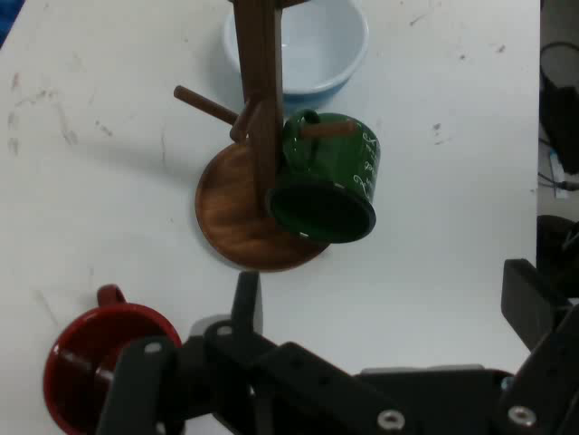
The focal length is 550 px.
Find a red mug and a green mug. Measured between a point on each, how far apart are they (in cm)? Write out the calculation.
Red mug: at (83, 355), depth ~ 44.0 cm
Green mug: at (320, 198), depth ~ 47.8 cm
Gap across the image ~ 22.9 cm
Depth gap = 47.8 - 44.0 = 3.8 cm
Distance = sqrt(gap across the image**2 + depth gap**2) = sqrt(22.9**2 + 3.8**2) = 23.2 cm
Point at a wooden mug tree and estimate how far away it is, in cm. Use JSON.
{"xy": [238, 178], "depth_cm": 54.0}
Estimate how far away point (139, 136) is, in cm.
56.5
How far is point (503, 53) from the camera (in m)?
0.630
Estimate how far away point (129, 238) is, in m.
0.520
